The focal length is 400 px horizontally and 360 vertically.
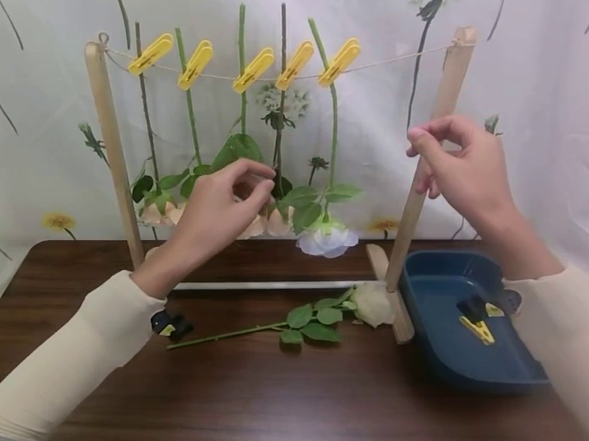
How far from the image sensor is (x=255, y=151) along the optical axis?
482 millimetres

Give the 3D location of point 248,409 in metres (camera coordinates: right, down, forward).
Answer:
(-0.063, 0.283, 0.538)

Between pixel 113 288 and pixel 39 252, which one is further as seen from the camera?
pixel 39 252

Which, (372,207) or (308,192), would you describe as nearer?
(308,192)

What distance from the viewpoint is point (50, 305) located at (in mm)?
619

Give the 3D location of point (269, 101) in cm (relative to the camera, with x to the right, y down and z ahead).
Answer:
(-3.2, -17.0, 50.2)

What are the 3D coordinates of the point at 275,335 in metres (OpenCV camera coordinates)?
(-0.031, 0.200, 0.628)

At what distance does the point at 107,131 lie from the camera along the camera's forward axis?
419mm

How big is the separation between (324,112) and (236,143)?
0.449 feet

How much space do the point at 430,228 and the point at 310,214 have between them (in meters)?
0.279

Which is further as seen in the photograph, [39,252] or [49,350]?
[39,252]

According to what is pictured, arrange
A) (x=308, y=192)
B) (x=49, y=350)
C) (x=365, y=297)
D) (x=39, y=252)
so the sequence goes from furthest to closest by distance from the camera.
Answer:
(x=39, y=252), (x=365, y=297), (x=308, y=192), (x=49, y=350)

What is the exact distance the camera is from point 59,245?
2.400ft

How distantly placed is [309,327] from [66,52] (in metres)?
0.549

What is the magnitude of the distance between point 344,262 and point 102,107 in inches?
20.46

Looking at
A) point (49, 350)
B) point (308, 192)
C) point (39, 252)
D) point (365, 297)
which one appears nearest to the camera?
point (49, 350)

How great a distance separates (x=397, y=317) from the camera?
2.161 feet

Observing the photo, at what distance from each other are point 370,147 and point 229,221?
30.6 centimetres

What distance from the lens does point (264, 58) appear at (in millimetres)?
389

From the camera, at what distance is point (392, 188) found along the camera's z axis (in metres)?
0.674

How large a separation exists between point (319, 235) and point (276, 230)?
0.059m

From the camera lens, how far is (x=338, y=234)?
22.41 inches

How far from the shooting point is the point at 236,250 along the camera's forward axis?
72.1 centimetres
